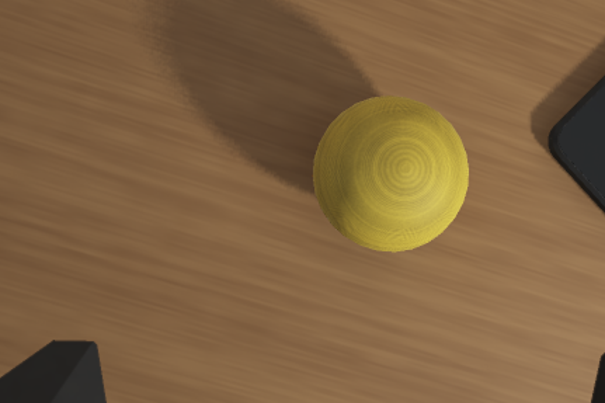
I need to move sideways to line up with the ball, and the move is 0.01 meters to the right.
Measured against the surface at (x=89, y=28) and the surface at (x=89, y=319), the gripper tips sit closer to the surface at (x=89, y=319).
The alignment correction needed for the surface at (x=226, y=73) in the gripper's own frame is 0.05 meters to the left and 0.01 meters up.
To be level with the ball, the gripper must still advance 0.10 meters.
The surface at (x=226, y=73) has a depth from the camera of 0.25 meters.
